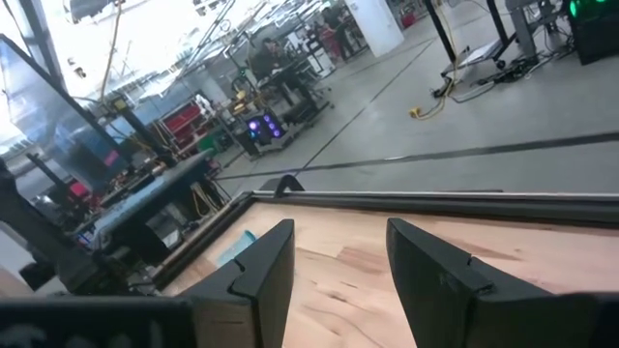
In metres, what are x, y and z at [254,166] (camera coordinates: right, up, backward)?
(-0.886, 0.142, -5.012)

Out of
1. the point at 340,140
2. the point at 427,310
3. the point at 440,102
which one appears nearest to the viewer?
the point at 427,310

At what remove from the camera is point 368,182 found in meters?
2.54

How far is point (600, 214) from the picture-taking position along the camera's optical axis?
266 mm

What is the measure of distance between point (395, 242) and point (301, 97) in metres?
5.28

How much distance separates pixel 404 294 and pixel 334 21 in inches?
236.92

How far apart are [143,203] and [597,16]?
2.73 metres

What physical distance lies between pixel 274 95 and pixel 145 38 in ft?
6.73

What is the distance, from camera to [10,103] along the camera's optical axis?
3.594 feet

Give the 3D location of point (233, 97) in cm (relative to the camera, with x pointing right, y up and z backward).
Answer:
(-125.5, 128.4, -511.5)

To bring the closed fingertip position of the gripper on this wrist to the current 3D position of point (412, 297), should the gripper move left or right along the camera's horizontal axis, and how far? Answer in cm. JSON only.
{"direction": "right", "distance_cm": 1.8}

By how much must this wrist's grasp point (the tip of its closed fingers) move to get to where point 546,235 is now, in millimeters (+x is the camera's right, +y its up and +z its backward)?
(206, -36, -174)

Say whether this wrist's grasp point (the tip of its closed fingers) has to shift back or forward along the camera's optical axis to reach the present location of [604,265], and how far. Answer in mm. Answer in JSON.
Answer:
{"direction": "forward", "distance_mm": 128}

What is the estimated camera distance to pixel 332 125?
456.0 cm

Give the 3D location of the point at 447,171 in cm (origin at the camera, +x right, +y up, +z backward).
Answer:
(89.2, 2.7, -203.2)

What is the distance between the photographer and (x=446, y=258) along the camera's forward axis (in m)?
0.07

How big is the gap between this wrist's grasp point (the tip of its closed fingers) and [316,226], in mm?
439

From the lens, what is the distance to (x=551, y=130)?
1.76 m

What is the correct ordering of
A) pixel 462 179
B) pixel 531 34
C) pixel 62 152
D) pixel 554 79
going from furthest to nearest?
pixel 531 34 > pixel 554 79 > pixel 462 179 > pixel 62 152

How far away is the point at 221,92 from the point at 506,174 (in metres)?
4.40

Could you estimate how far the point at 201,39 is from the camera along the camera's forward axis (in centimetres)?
482.4

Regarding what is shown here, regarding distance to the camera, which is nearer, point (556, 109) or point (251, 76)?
point (556, 109)

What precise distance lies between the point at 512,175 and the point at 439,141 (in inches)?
31.40

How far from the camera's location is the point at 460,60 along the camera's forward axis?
128.95 inches

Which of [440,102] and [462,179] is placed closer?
[462,179]

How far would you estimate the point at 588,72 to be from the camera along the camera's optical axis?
6.639ft

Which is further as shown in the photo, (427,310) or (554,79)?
(554,79)
